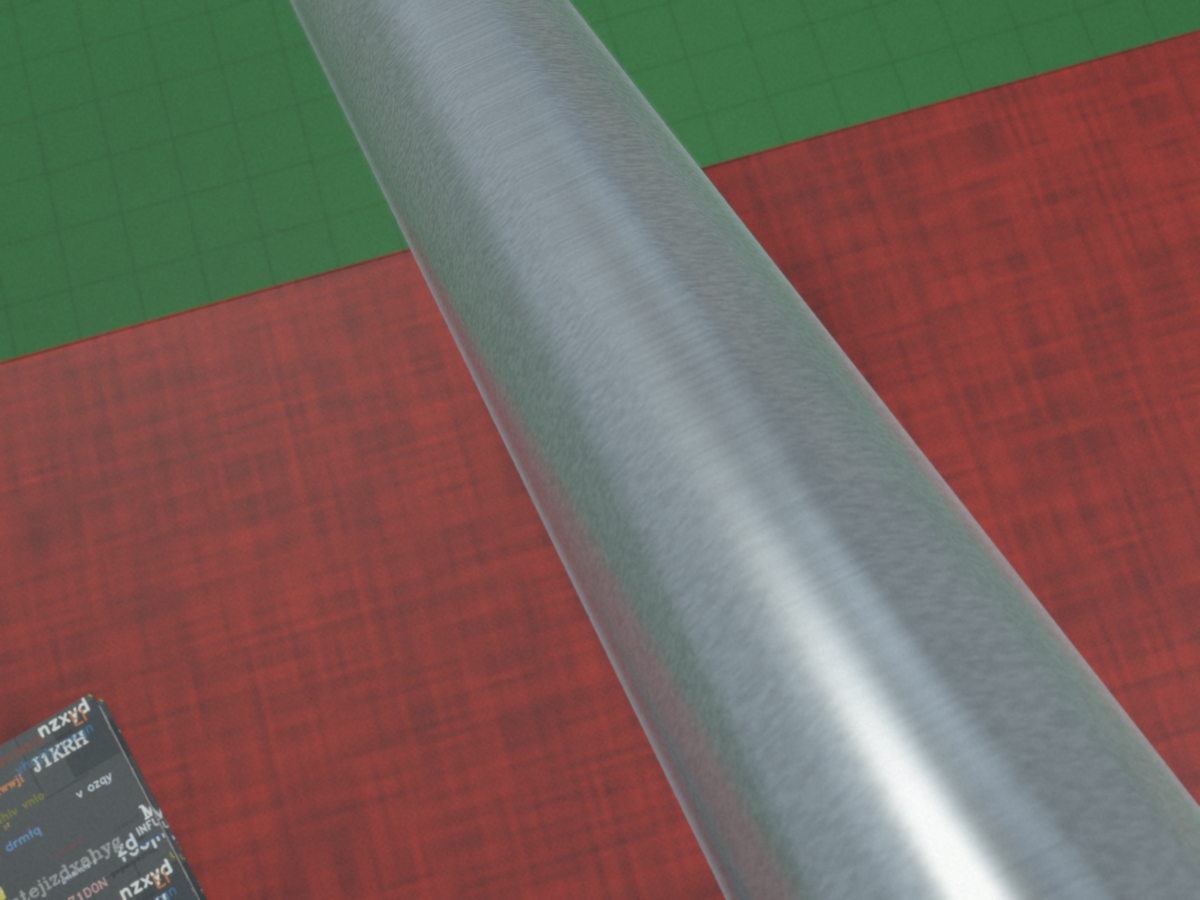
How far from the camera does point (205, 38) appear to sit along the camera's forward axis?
128.7cm

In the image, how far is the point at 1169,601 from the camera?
488mm

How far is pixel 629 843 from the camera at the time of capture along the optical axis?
47.6cm

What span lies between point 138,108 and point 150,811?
2.956ft

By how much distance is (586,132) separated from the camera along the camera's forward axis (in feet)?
0.793

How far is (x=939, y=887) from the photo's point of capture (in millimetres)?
146

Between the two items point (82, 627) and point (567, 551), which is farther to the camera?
point (82, 627)

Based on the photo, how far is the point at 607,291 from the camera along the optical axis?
21.4cm

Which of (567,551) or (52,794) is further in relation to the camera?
(52,794)

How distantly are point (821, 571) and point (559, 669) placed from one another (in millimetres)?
323

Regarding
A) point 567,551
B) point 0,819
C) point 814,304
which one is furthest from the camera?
point 814,304

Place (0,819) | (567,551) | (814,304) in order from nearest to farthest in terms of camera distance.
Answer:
(567,551), (0,819), (814,304)

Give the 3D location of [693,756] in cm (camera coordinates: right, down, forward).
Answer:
(0.9, 3.1, 17.5)

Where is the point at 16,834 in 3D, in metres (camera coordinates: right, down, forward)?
(-0.160, 0.106, 0.473)

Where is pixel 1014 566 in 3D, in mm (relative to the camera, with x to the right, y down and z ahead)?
(118, 33, 492)

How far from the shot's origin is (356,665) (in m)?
0.493

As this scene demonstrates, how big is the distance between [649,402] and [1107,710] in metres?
0.063

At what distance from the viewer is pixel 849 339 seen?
513mm

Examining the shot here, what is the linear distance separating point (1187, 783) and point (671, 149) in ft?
0.998

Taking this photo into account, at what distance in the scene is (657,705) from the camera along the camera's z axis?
0.599 ft

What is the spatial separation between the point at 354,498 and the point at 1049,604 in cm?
20.3

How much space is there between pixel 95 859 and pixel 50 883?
0.53 inches

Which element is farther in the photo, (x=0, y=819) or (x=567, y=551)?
(x=0, y=819)
